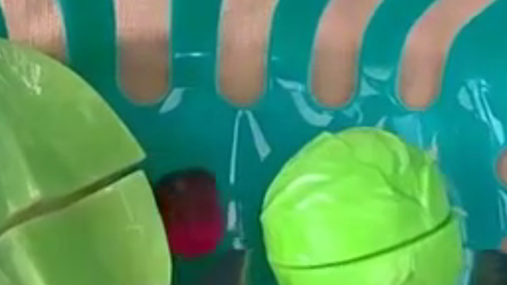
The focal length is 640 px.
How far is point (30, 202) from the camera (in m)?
0.128
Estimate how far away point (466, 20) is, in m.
0.168
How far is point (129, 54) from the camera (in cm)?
16.8
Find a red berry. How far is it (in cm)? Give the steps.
Position in the image: (191, 212)
Opposite edges: (181, 170), (204, 254)
Apparent size = √((204 - 181)² + (254 - 170)²) = 87 px
Real size ≈ 2.3 cm
Depth = focal length · real size / apparent size = 640 · 2.3 / 87 = 16.9 cm
